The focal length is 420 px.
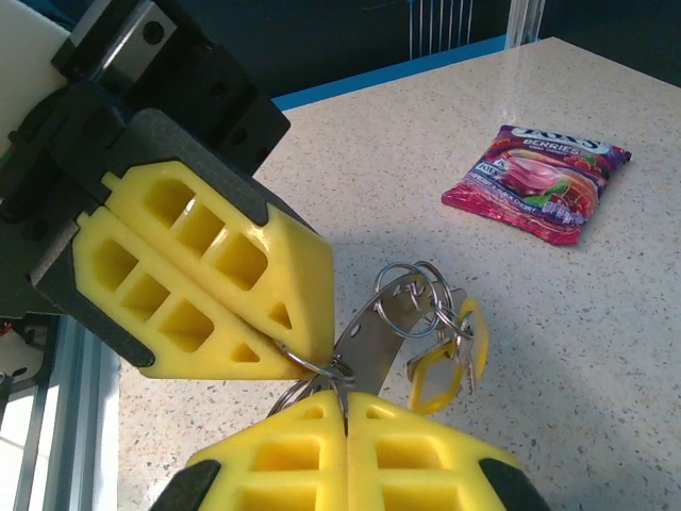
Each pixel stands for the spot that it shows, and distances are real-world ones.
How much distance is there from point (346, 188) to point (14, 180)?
371 millimetres

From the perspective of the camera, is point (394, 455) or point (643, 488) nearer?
point (394, 455)

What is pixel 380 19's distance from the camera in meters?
0.65

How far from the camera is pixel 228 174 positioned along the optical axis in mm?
95

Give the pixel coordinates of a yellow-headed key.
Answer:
[452, 367]

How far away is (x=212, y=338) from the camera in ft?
0.32

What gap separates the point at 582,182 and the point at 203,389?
0.37 metres

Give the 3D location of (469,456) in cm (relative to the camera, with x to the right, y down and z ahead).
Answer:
(2.0, 3.0, 6.4)

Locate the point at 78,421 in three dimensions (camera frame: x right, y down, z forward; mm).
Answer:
(-195, 119, 304)

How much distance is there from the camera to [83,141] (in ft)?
0.32

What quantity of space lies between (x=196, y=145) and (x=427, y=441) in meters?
0.08

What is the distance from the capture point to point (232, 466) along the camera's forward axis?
2.45 inches

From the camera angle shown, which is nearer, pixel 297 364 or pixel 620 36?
pixel 297 364

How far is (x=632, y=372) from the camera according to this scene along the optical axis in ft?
0.91

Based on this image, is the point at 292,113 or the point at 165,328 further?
the point at 292,113

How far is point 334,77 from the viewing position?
68.0 cm

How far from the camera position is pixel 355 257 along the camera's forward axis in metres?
0.38

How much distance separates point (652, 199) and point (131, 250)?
0.46m
